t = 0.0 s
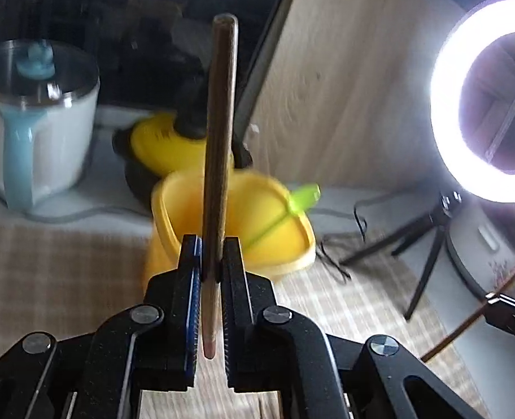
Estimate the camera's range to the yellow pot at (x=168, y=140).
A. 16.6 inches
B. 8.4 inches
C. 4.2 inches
A
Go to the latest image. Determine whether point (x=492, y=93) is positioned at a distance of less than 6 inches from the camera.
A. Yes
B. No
B
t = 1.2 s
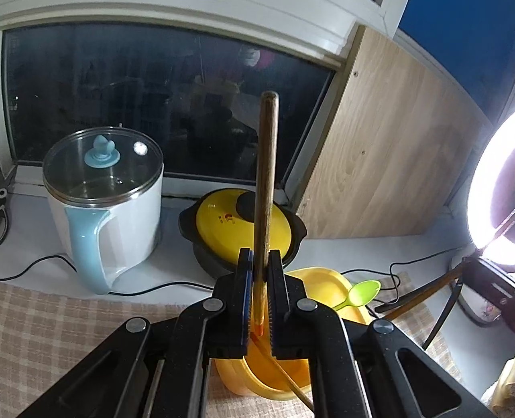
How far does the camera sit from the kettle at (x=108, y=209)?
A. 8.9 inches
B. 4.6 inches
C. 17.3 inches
A
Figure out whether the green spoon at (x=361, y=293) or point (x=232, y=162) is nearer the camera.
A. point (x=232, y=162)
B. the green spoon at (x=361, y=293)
B
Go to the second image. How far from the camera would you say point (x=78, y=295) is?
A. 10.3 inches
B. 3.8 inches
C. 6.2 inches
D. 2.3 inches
A
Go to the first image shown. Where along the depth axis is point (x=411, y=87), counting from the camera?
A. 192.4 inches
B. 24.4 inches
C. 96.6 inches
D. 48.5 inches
B
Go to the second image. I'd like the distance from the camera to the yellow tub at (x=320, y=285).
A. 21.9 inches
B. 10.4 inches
B
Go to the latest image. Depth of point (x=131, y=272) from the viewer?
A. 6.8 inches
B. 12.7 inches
B
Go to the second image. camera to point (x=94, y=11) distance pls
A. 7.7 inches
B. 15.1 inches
A
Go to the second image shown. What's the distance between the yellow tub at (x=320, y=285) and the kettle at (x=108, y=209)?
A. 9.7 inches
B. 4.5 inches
A
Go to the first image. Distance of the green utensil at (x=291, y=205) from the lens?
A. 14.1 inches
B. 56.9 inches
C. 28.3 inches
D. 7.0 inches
A
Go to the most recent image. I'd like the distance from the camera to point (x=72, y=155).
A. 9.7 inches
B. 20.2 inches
A
